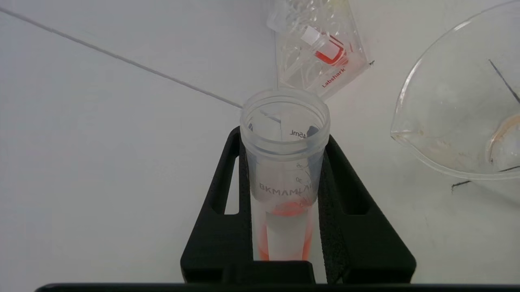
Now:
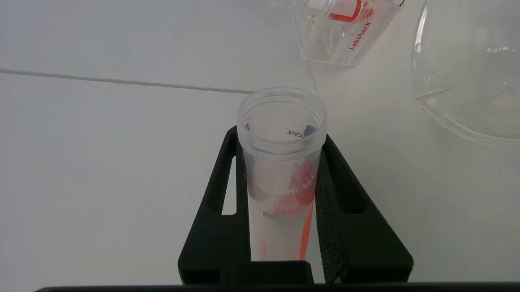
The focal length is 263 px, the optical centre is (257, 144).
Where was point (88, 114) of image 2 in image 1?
[43, 70]
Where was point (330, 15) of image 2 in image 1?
[316, 53]
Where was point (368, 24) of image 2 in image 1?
[343, 70]
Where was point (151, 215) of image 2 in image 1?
[91, 197]
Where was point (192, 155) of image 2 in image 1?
[150, 144]
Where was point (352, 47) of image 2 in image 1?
[325, 85]
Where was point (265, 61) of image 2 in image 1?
[239, 74]
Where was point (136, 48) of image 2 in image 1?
[115, 19]
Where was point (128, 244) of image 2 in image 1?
[55, 225]
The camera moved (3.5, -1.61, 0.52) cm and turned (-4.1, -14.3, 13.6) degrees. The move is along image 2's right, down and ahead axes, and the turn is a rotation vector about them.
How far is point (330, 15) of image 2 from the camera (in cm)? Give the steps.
In image 1: (316, 53)
Lens distortion: small
Without the rotation = (316, 53) rotated by (4.1, 14.3, -13.6) degrees = (364, 2)
Parallax in x = 364 - 330 = 34 px
Pixels from centre = 364 - 257 = 107 px
Depth = (focal length × move right - pixels from centre × move ahead) / parallax = (263 × 3.5 - 107 × 0.52) / 34 = (920.5 - 55.64) / 34 = 864.86 / 34 = 25.4 cm
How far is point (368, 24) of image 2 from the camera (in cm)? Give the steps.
In image 1: (343, 70)
Lens distortion: small
Without the rotation = (343, 70) rotated by (4.1, 14.3, -13.6) degrees = (400, 10)
Parallax in x = 400 - 368 = 32 px
Pixels from centre = 400 - 257 = 143 px
Depth = (focal length × move right - pixels from centre × move ahead) / parallax = (263 × 3.5 - 143 × 0.52) / 32 = (920.5 - 74.36) / 32 = 846.14 / 32 = 26.4 cm
